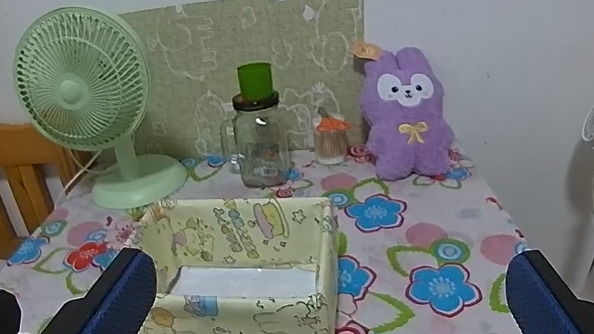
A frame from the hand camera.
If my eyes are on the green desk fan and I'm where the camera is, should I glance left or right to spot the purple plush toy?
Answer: Right
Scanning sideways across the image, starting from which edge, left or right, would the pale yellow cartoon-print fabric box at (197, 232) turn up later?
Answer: Right
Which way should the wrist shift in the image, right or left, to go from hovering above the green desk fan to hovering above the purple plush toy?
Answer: Right
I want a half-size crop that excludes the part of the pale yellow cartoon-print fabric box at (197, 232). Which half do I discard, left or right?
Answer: Left
